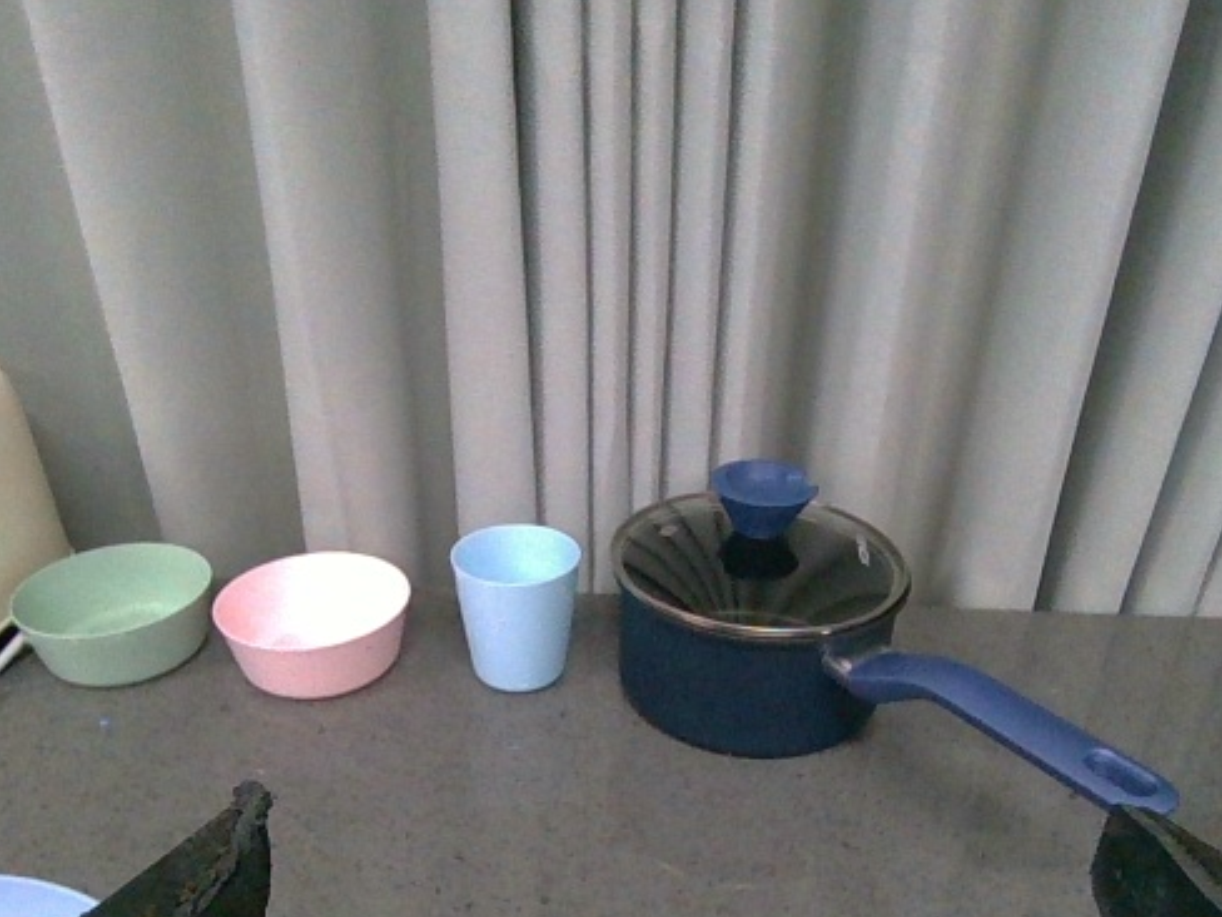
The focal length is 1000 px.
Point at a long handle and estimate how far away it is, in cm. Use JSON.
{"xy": [1015, 727], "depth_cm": 41.1}
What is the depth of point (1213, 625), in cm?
68.5
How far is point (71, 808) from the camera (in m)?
0.510
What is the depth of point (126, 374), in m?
0.635
